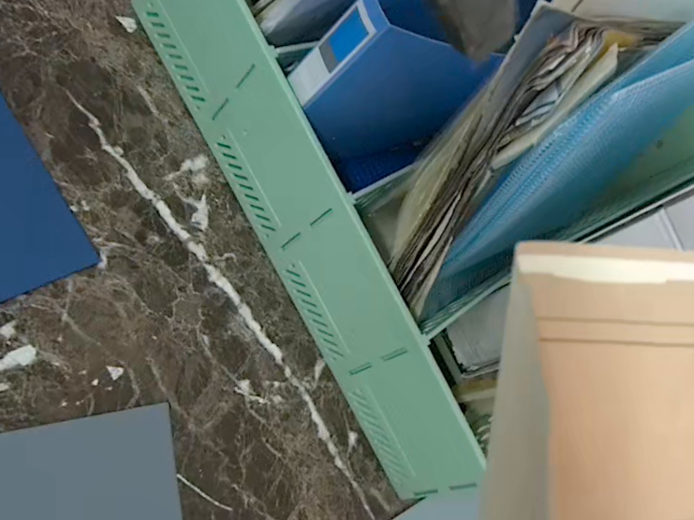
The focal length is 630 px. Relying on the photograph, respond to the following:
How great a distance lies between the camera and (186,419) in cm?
36.6

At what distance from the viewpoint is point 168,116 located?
41.2 cm

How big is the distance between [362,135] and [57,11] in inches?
6.81

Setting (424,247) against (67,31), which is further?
(67,31)

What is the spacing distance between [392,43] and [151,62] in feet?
0.59

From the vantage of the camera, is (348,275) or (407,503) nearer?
(348,275)

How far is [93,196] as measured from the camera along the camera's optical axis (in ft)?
1.24

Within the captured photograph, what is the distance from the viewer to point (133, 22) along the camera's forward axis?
42.0 centimetres

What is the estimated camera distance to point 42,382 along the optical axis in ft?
1.12

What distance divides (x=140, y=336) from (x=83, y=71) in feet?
0.46

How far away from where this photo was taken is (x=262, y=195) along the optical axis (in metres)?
0.39

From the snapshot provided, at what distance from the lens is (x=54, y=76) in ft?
1.27

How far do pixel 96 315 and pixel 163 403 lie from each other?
52mm

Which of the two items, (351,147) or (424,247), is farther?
(351,147)

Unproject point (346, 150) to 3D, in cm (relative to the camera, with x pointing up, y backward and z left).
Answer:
(6.3, -40.2, -0.3)

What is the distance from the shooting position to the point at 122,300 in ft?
1.21

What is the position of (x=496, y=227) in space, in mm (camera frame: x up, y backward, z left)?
(15, -312, -77)

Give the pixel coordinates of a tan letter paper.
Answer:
[686, 445]
